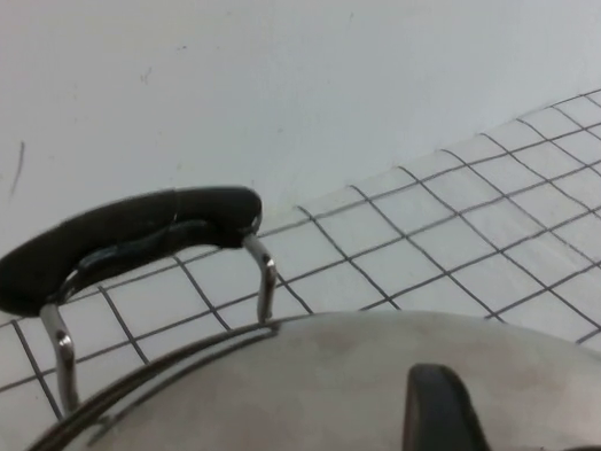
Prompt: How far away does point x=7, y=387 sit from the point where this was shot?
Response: It's about 13.3 inches away.

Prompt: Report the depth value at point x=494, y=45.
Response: Looks like 20.3 inches.

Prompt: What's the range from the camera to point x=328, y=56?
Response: The camera is 16.2 inches from point x=328, y=56.

